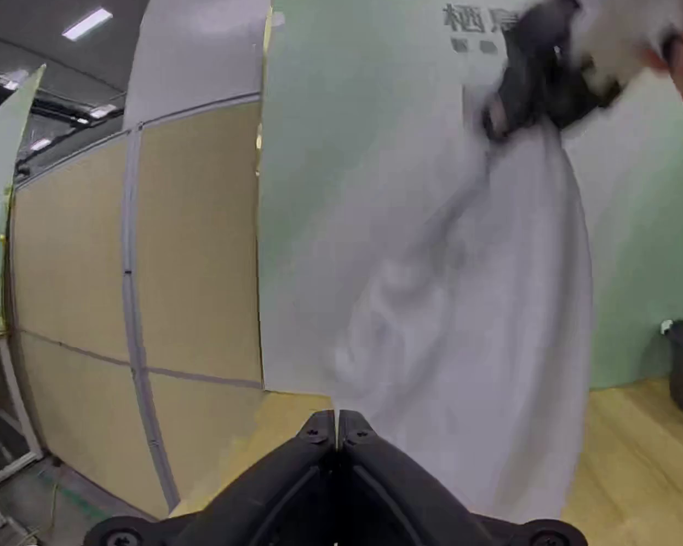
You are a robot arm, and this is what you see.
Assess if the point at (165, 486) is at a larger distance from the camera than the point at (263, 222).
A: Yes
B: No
A: Yes
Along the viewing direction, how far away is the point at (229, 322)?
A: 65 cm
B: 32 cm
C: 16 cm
A: 65 cm
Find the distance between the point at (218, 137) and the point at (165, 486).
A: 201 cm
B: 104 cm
B: 104 cm
